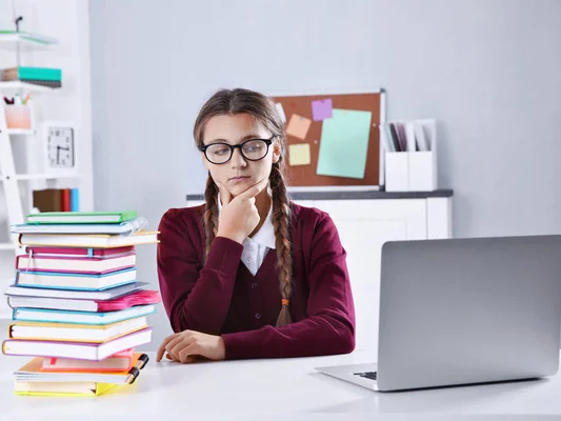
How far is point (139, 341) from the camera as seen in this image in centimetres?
135

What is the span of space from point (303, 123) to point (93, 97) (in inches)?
44.3

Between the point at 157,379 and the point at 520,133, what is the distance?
291 cm

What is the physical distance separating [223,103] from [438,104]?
2.25 m

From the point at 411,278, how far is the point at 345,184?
9.15ft

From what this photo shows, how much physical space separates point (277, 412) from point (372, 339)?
252cm

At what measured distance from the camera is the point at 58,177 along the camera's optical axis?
3.82 meters

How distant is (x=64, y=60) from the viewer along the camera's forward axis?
4104mm

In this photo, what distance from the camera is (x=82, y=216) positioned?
128cm

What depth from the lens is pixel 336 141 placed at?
3972mm

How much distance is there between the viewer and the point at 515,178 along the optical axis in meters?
3.88

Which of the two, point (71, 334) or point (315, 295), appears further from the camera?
point (315, 295)

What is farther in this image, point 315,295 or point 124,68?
point 124,68

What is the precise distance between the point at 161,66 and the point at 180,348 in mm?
2923

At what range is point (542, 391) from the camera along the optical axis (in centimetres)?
126

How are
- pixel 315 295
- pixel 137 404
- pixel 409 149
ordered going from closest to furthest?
pixel 137 404
pixel 315 295
pixel 409 149

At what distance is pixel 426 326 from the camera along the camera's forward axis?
1211 millimetres

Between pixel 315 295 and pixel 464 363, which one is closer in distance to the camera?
pixel 464 363

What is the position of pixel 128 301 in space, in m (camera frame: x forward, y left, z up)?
(1.31, 0.24, -0.15)

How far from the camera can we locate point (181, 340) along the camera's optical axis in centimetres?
150

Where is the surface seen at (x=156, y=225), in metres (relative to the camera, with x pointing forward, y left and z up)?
(4.19, 0.63, -0.08)

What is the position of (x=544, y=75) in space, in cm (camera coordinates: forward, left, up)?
(383, -122, 63)

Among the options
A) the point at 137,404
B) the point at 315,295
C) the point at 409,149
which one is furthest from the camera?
the point at 409,149
